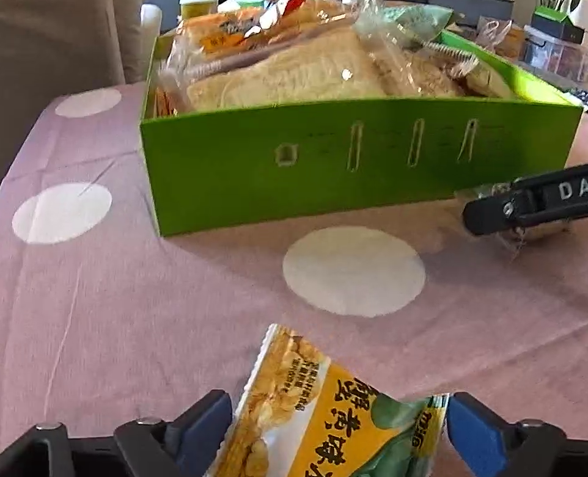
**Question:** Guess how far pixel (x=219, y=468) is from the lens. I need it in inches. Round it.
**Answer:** 5 in.

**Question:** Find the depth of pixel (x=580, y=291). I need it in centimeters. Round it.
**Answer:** 22 cm.

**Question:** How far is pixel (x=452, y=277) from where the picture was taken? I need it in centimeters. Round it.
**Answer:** 22 cm.

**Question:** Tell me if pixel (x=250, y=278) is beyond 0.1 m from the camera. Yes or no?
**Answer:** Yes.

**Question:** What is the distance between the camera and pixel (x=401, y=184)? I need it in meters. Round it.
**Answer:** 0.27 m.

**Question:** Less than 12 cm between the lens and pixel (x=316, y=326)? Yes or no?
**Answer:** No.

